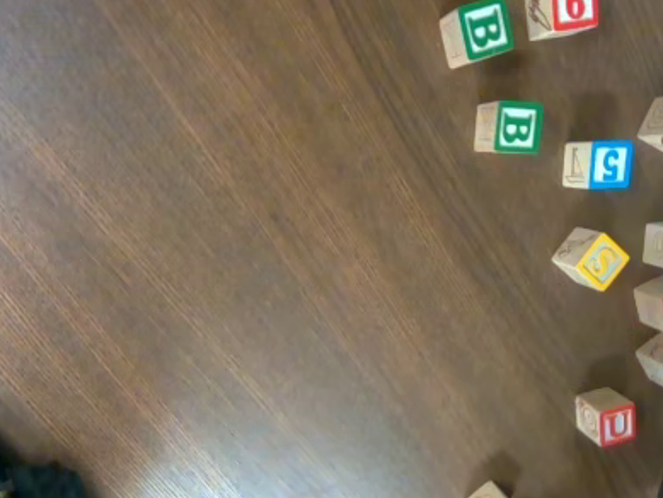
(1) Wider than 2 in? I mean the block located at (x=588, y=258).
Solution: No
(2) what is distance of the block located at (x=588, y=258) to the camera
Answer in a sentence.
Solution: The estimated depth of the block located at (x=588, y=258) from the camera is 14.6 in.
